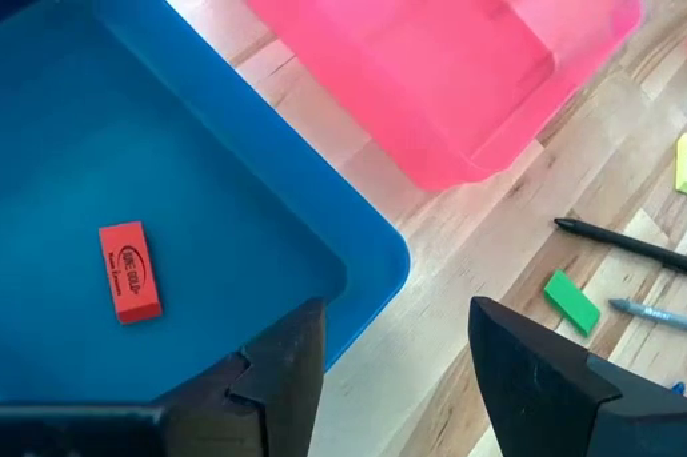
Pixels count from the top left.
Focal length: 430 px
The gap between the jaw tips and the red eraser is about 17.0 cm.
